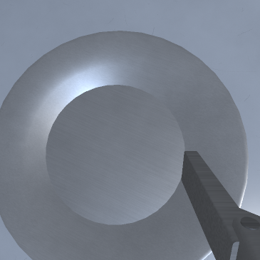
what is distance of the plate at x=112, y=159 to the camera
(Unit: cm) It's about 26.5 cm away.
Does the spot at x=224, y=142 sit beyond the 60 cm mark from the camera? No
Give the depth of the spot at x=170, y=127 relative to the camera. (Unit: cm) I'd say 26.9 cm.
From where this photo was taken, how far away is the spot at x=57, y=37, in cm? It's about 29.4 cm away.
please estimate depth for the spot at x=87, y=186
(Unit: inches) 10.3 in from the camera.
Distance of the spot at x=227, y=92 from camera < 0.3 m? Yes
